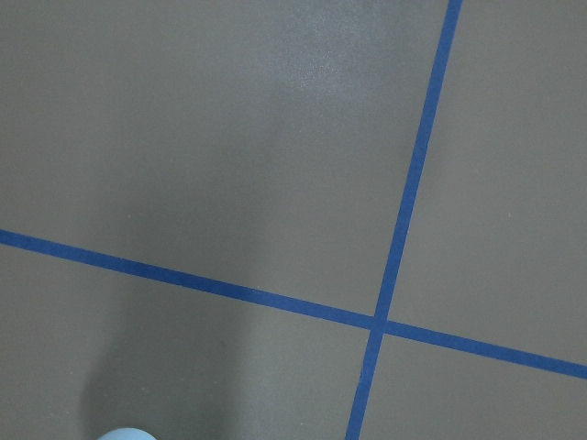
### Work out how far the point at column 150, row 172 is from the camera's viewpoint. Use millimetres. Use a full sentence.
Looking through the camera, the point at column 150, row 172 is about 308 millimetres away.

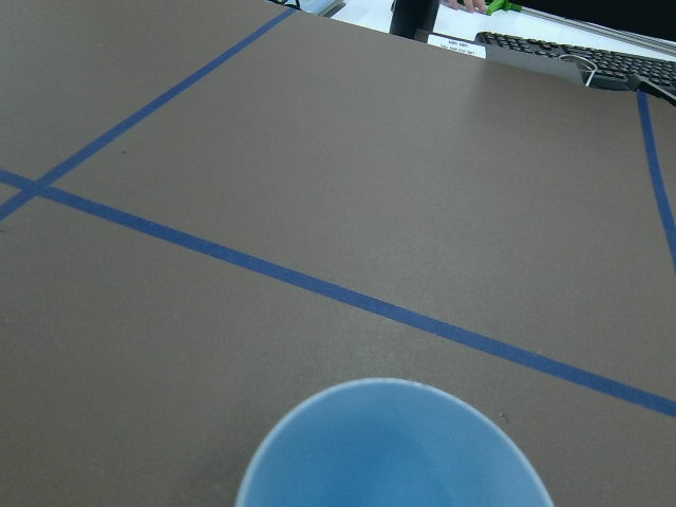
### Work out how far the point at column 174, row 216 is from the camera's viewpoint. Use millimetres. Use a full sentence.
Looking through the camera, the point at column 174, row 216 is about 297 millimetres away.

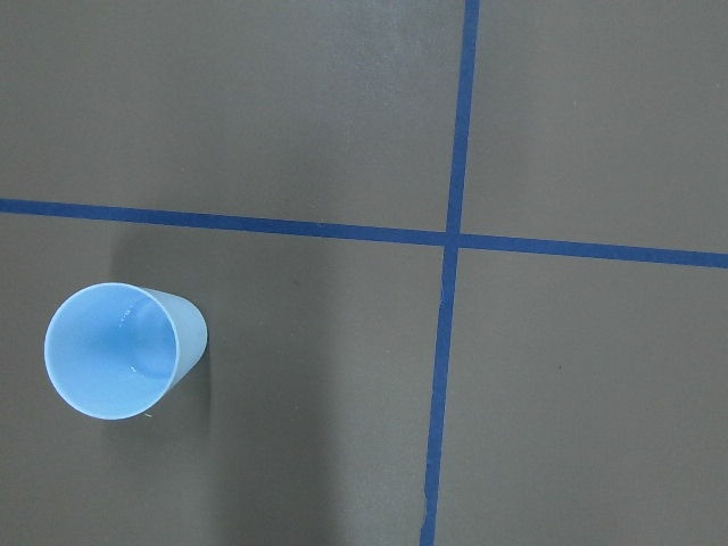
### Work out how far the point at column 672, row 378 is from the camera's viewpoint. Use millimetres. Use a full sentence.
Looking through the camera, the point at column 672, row 378 is about 371 millimetres away.

